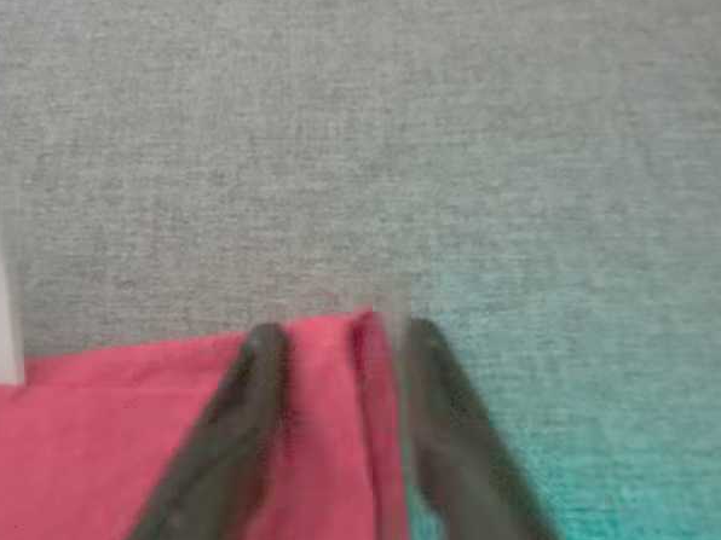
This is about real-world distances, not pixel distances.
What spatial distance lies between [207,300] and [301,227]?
0.022 metres

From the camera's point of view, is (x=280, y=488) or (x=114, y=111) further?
(x=114, y=111)

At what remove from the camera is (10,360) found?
92 millimetres

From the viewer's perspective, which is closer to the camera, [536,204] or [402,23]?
[536,204]

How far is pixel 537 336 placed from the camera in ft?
0.332

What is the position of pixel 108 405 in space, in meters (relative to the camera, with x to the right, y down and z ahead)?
(-0.040, 0.022, 0.093)

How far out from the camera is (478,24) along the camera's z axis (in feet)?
0.440

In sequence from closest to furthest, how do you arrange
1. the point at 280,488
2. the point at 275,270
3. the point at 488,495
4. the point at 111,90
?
the point at 488,495 → the point at 280,488 → the point at 275,270 → the point at 111,90

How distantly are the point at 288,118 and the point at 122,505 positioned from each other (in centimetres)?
7.8

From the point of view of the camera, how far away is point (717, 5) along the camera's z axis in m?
0.136

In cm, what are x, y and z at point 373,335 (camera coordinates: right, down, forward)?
(0.2, 1.1, 10.0)

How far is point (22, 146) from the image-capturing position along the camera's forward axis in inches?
4.77

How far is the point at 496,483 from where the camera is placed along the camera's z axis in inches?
2.62

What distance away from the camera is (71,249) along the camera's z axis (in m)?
0.110

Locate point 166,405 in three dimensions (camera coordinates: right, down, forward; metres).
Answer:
(-0.031, 0.022, 0.093)

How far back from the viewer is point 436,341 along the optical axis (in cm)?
8.9

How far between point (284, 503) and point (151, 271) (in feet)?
0.160

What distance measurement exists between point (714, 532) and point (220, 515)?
73 millimetres

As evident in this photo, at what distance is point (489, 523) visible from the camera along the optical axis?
6.3cm

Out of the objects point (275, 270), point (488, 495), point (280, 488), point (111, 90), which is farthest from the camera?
point (111, 90)

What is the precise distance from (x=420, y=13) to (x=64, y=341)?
4.00 inches

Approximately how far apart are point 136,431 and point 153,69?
0.080m
